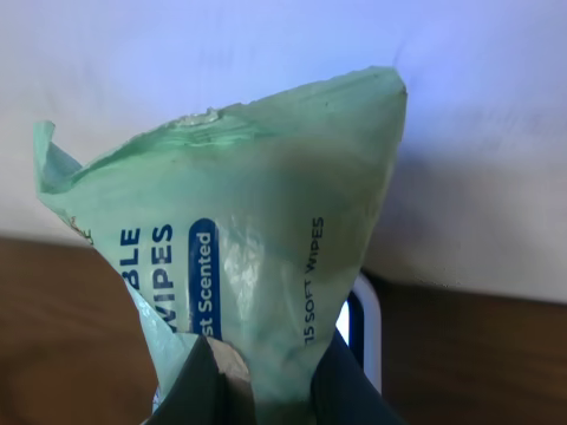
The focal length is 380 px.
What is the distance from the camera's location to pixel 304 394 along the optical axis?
7.0 centimetres

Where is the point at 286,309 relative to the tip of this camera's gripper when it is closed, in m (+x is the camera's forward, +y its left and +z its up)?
(-0.026, -0.007, 0.017)

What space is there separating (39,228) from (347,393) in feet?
0.986

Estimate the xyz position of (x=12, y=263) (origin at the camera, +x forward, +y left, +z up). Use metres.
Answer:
(0.292, 0.219, -0.041)

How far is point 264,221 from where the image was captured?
2.73 inches

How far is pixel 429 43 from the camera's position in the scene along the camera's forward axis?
0.424 feet

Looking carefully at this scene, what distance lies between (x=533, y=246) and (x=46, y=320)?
1.019 feet

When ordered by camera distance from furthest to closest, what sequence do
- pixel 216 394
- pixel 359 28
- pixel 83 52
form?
pixel 83 52, pixel 359 28, pixel 216 394

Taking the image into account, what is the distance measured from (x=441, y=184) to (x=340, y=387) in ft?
0.459

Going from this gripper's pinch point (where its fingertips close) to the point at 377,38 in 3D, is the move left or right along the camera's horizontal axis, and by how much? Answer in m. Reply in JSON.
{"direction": "right", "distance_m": 0.038}

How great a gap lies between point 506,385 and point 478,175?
0.135 m

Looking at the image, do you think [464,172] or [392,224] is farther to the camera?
[392,224]

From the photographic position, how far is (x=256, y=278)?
68 millimetres

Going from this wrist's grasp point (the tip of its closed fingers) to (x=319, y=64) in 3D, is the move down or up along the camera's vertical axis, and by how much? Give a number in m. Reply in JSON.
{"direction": "up", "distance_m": 0.089}

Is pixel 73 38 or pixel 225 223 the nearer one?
pixel 225 223

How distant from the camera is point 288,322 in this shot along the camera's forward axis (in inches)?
2.72

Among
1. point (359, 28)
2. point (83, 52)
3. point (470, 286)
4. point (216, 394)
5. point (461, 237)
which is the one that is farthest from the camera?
point (470, 286)

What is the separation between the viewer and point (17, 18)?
0.142m

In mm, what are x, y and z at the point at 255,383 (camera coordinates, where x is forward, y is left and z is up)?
(68, 5, -31)

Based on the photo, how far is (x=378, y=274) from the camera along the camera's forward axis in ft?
0.854

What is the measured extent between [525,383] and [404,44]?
207 millimetres

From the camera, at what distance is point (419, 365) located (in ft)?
0.774

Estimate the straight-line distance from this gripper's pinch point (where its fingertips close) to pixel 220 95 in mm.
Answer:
108

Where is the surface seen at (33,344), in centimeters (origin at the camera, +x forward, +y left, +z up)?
(25.3, 17.3, -9.2)

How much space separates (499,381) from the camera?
229 millimetres

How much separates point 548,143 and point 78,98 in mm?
199
